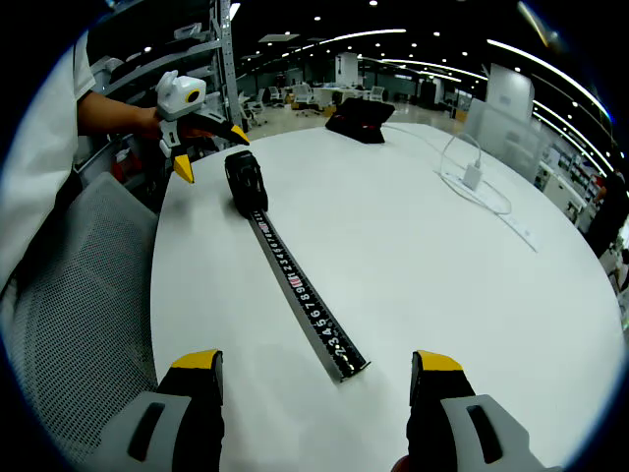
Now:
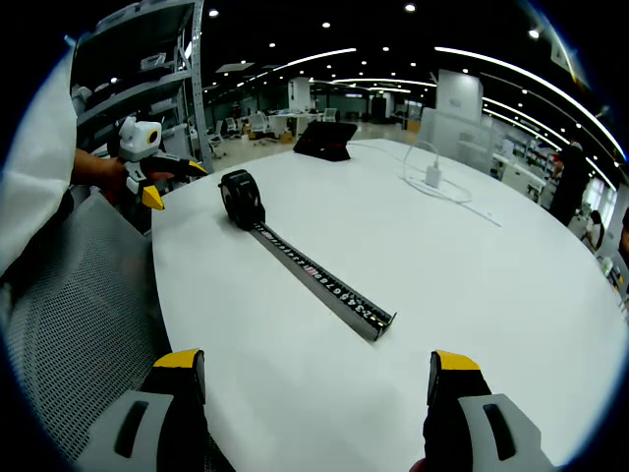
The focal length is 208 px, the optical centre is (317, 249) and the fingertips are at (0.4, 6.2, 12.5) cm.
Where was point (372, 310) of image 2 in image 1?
[347, 347]
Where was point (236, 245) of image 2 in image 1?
[233, 234]
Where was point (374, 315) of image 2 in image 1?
[347, 354]
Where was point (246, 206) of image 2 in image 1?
[247, 191]
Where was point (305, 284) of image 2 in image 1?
[285, 296]
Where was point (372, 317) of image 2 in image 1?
[345, 356]
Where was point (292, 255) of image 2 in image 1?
[281, 257]
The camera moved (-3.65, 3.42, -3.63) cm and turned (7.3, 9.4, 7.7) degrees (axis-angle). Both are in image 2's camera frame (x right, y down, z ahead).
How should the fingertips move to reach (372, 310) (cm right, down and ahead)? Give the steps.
Match in image 1: (347, 347)
Lens distortion: small
Corrected for the turn = (347, 347) rotated by (-7.3, -9.4, -7.7) degrees = (329, 377)
Disparity in y = 377 − 310 = 67 px
Pixels from centre = 377 − 249 = 128 px
Depth = (focal length × move down − pixels from centre × move ahead) / disparity = (208 × 3.42 − 128 × (-3.63)) / 67 = (711.36 − (-464.64)) / 67 = 1176 / 67 = 17.6 cm
Right of the camera ≈ 4.9 cm
Down from the camera ≈ 5.4 cm
Offset = (right, down, depth) − fingertips = (4.9, 5.4, 17.6) − (0.4, 6.2, 12.5) = (4.5, -0.8, 5.1) cm
Is that point where the fingertips would close? no
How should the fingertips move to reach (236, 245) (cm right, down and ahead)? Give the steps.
Match in image 1: (233, 234)
Lens distortion: small
Corrected for the turn = (233, 234) rotated by (-7.3, -9.4, -7.7) degrees = (190, 275)
Disparity in x = 190 − 236 = -46 px
Pixels from centre = 190 − 317 = -127 px
Depth = (focal length × move right − pixels from centre × move ahead) / disparity = (208 × (-3.65) − (-127) × (-3.63)) / (-46) = (-759.2 − 461.01) / (-46) = -1220.21 / (-46) = 26.5 cm
Right of the camera ≈ -10.9 cm
Down from the camera ≈ -0.6 cm
Offset = (right, down, depth) − fingertips = (-10.9, -0.6, 26.5) − (0.4, 6.2, 12.5) = (-11.3, -6.8, 14.0) cm
Is that point where the fingertips would close? no
